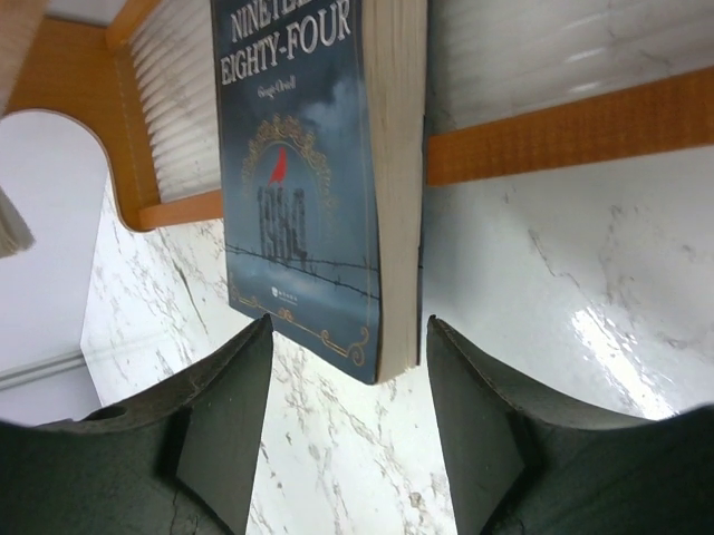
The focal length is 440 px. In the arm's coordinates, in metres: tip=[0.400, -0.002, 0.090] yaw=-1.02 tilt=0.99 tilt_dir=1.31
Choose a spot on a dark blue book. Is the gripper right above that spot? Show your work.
Dark blue book: pixel (320, 78)
Where the gripper would land: (423, 304)
Error right in the picture ≈ -0.040 m
Error up in the picture ≈ 0.089 m
Picture right, in the arm's axes = (cos(yaw), sin(yaw)) = (cos(-1.02), sin(-1.02)) = (0.523, -0.852)
Picture up, in the arm's axes = (-sin(yaw), cos(yaw)) = (0.852, 0.523)
Move = error right × picture right + error up × picture up = -0.040 × (0.523, -0.852) + 0.089 × (0.852, 0.523) = (0.055, 0.081) m
Goal = tip + move = (0.400, -0.002) + (0.055, 0.081) = (0.455, 0.079) m
Distance to move = √(0.055² + 0.081²) = 0.098 m
Lined up (within 0.02 m)? 0.098 ≥ 0.02, so no
